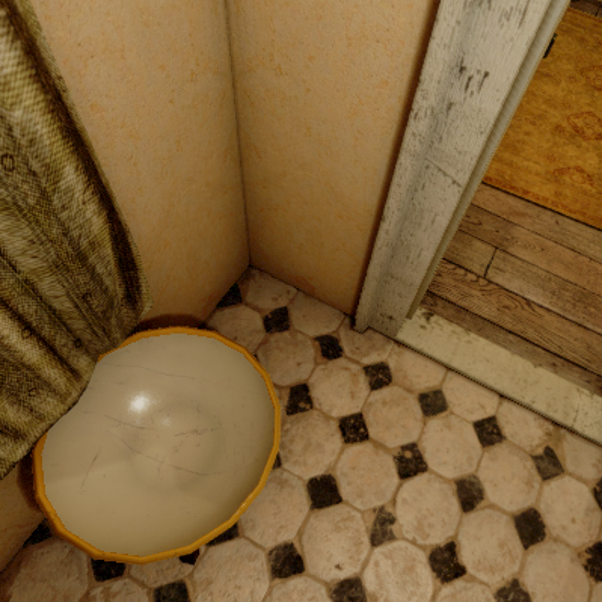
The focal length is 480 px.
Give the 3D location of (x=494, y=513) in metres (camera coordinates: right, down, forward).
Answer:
(0.81, 0.88, 1.95)

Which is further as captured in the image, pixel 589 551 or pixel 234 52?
pixel 589 551

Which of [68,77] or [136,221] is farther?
[136,221]

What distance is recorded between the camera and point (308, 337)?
2.34 metres

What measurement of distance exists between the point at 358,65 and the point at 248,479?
1.26 metres

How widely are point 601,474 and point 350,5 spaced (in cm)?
213

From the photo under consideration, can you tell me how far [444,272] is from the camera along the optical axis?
2.54m

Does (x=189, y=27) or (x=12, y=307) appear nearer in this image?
(x=12, y=307)

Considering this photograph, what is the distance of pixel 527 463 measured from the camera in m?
2.05

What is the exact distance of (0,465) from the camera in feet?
4.65

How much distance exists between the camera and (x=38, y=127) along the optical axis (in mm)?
895

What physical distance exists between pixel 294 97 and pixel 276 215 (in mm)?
624

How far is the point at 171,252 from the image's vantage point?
71.0 inches

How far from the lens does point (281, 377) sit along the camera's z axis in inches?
87.9

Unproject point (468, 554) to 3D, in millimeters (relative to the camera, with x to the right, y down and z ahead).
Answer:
(675, 1000, 1882)

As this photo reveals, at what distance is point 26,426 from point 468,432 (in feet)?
5.43

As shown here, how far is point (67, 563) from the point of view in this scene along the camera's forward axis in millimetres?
1885

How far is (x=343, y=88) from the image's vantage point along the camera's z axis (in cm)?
138

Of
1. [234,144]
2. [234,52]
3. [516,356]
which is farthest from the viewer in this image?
[516,356]

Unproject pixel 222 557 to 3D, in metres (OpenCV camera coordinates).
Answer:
(-0.27, 0.94, 1.89)

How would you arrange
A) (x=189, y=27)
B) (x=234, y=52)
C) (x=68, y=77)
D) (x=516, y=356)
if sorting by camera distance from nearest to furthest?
(x=68, y=77)
(x=189, y=27)
(x=234, y=52)
(x=516, y=356)

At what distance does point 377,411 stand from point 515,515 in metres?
0.71

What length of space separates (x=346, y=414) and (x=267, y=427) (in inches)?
24.9
